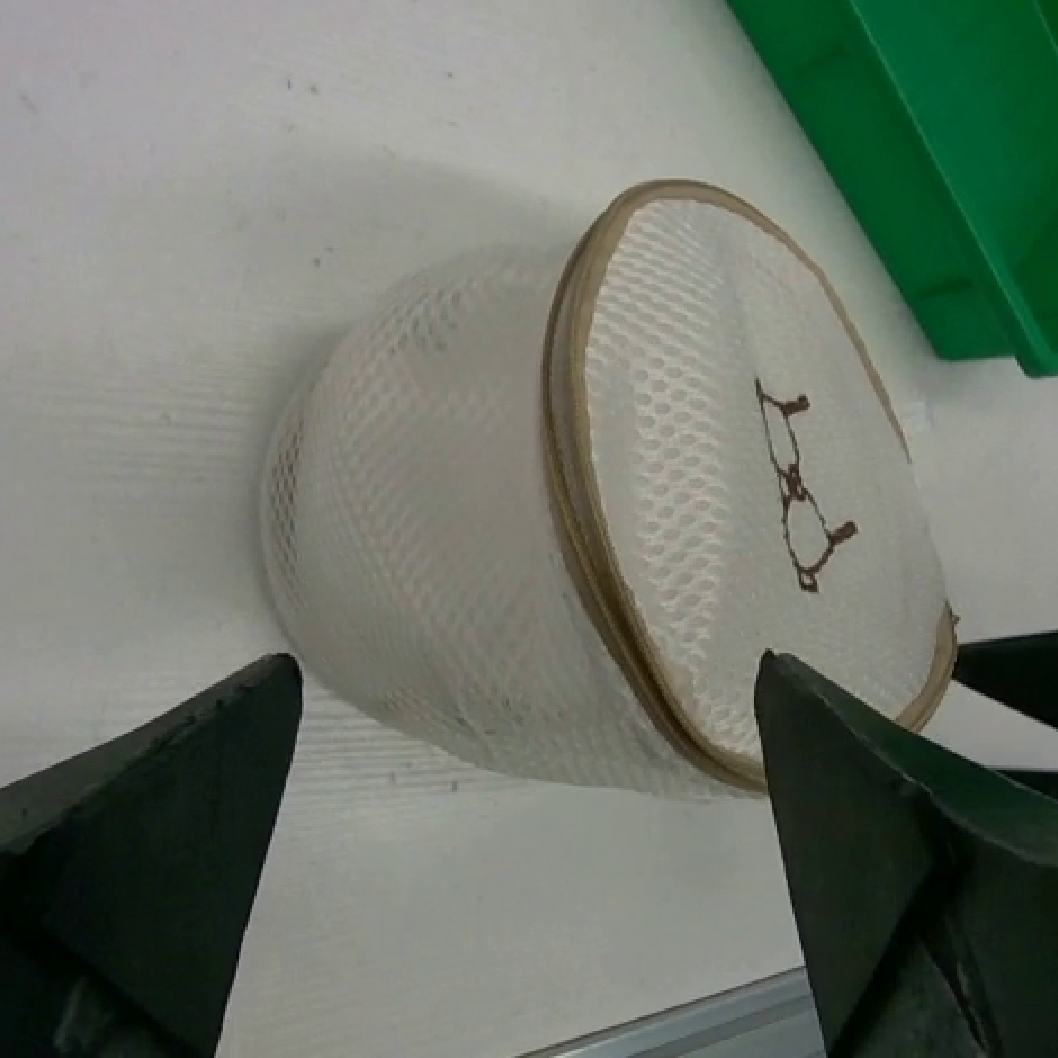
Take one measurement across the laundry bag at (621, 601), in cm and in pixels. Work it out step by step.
Actual size ≈ 15.2 cm
Edges: (482, 254), (699, 795)
Apparent size = √((699 - 482)² + (795 - 254)²) = 583 px
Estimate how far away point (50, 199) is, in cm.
25.4
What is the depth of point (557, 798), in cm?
34.2
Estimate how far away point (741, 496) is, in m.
0.208
